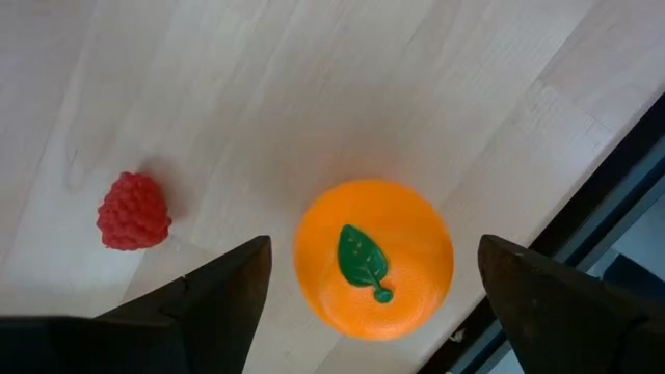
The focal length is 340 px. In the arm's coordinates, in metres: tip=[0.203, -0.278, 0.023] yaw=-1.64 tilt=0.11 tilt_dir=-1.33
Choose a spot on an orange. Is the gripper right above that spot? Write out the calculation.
Orange: pixel (374, 261)
Where the gripper would land: (366, 249)
Offset right in the image ≈ -0.003 m
Offset up in the image ≈ 0.010 m (measured in the arm's xy plane; from this camera angle, the point appears below the landing spot)
Image right, in the arm's axes = (cos(yaw), sin(yaw)) = (cos(-1.64), sin(-1.64)) = (-0.069, -0.998)
Image up, in the arm's axes = (-sin(yaw), cos(yaw)) = (0.998, -0.069)
Move = offset right × image right + offset up × image up = -0.003 × (-0.069, -0.998) + 0.010 × (0.998, -0.069) = (0.010, 0.002) m
Target = tip + move = (0.203, -0.278) + (0.010, 0.002) = (0.213, -0.276) m
Length of the move = √(0.010² + 0.002²) = 0.010 m
Lined up (within 0.02 m)? 0.010 < 0.02, so yes
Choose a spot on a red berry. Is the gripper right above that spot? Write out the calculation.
Red berry: pixel (133, 211)
Where the gripper would land: (366, 249)
Offset right in the image ≈ -0.077 m
Offset up in the image ≈ 0.012 m
Image right, in the arm's axes = (cos(yaw), sin(yaw)) = (cos(-1.64), sin(-1.64)) = (-0.069, -0.998)
Image up, in the arm's axes = (-sin(yaw), cos(yaw)) = (0.998, -0.069)
Move = offset right × image right + offset up × image up = -0.077 × (-0.069, -0.998) + 0.012 × (0.998, -0.069) = (0.017, 0.076) m
Target = tip + move = (0.203, -0.278) + (0.017, 0.076) = (0.220, -0.202) m
Length of the move = √(0.017² + 0.076²) = 0.078 m
Lined up (within 0.02 m)? 0.078 ≥ 0.02, so no
